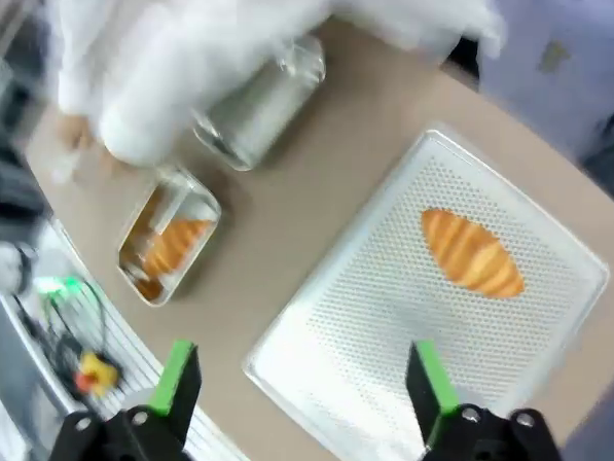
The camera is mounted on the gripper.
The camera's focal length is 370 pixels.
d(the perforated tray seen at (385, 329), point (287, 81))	37.2 centimetres.
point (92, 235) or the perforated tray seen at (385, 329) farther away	Point (92, 235).
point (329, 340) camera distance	46.3 centimetres.
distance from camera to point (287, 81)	52.2 centimetres.
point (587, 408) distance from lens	34.1 centimetres.
